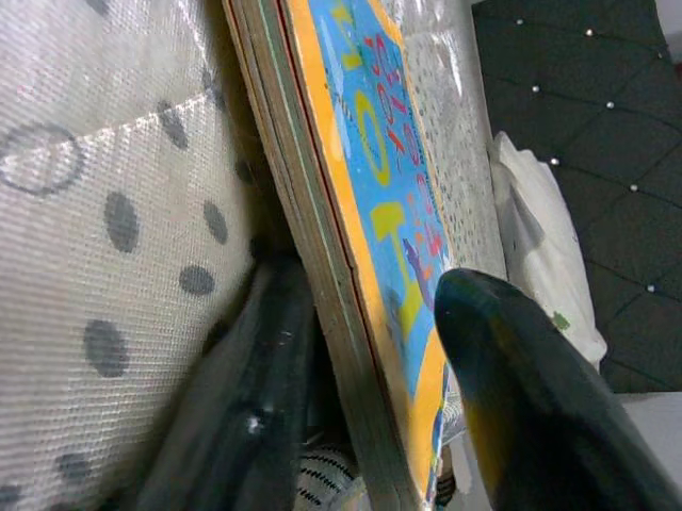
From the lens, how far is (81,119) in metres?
0.063

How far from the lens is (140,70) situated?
0.074 metres

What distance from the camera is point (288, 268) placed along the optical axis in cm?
9.0

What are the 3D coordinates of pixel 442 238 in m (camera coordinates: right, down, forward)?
(0.048, -0.008, 0.207)

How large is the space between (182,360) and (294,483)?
0.028m

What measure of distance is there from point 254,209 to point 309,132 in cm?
2.3

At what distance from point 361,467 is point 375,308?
0.035 metres

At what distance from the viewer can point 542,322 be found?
7.2 centimetres

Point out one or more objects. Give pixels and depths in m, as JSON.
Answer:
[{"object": "book", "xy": [373, 181], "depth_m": 0.121}]

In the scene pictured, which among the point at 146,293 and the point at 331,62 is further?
the point at 331,62

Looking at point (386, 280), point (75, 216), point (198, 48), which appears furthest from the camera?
point (386, 280)

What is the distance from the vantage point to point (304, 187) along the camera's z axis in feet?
0.292

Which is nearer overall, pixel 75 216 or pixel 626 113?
pixel 75 216

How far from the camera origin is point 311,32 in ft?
0.308

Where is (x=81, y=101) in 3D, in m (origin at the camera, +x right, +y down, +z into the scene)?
(-0.039, -0.023, 0.063)

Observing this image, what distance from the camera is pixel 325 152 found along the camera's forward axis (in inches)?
3.48

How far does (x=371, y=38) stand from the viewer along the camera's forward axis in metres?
0.157
